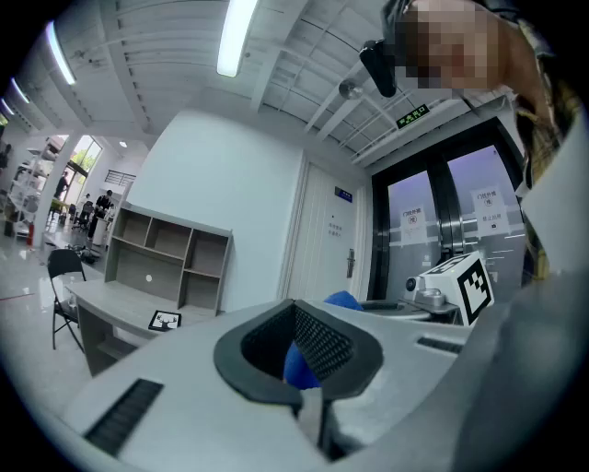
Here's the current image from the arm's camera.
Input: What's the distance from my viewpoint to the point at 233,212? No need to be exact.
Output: 1.06 m.
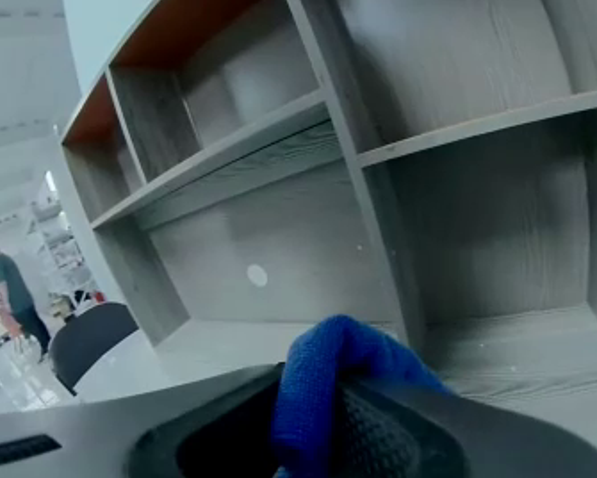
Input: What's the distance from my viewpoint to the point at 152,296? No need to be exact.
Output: 0.64 m.
